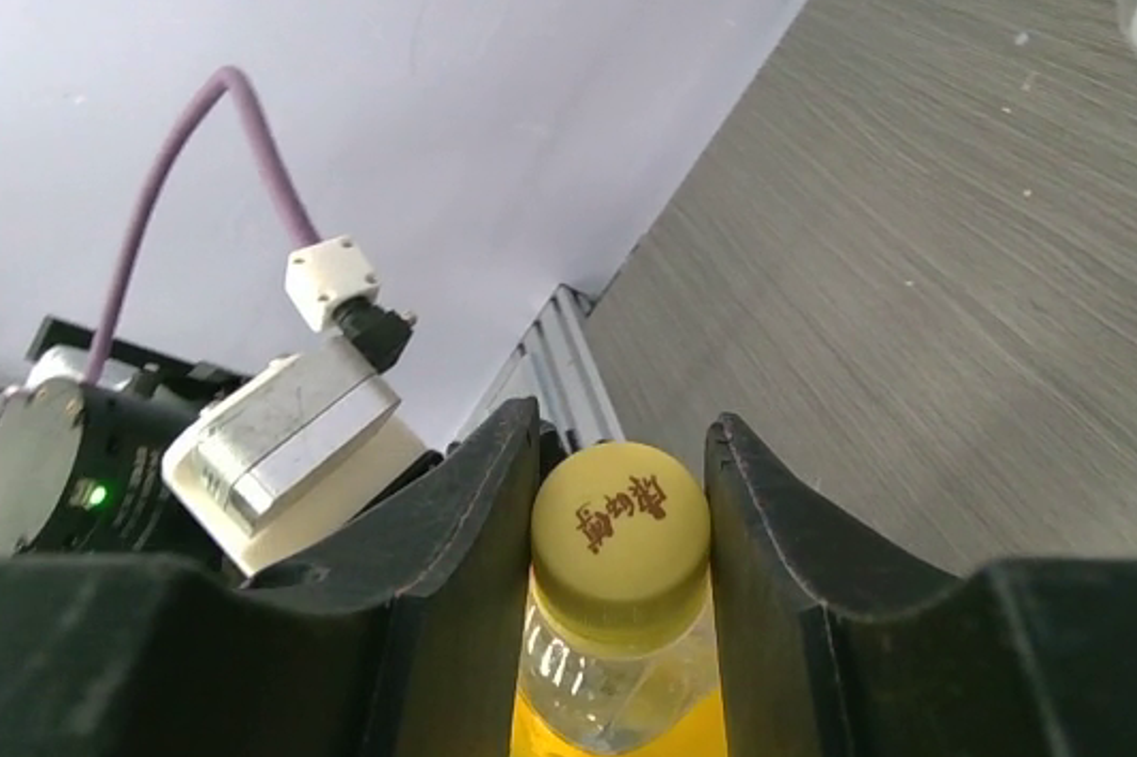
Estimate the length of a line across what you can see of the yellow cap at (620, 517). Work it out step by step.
Actual size: about 3.1 cm
Opposite edges: (620, 442), (620, 653)
Apparent size = 653 - 442 = 211 px
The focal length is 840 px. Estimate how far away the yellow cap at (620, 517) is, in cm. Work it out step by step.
Depth = focal length * actual size / apparent size = 840 * 3.1 / 211 = 12.3 cm
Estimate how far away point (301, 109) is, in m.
0.640
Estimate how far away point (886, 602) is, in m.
0.066
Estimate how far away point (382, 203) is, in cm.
69.9
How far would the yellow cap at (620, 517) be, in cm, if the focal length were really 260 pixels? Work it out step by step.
Depth = focal length * actual size / apparent size = 260 * 3.1 / 211 = 3.8 cm
